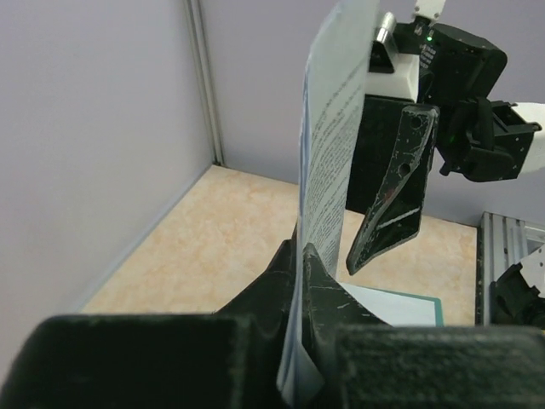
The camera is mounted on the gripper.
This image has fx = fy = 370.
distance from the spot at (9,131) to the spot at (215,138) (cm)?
55.5 centimetres
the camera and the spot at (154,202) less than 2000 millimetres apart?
Yes
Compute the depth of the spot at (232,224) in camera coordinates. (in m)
0.878 metres
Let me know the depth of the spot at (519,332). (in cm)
3.1 centimetres
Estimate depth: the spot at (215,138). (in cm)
105.2 centimetres
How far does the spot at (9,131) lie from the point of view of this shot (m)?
0.548 metres
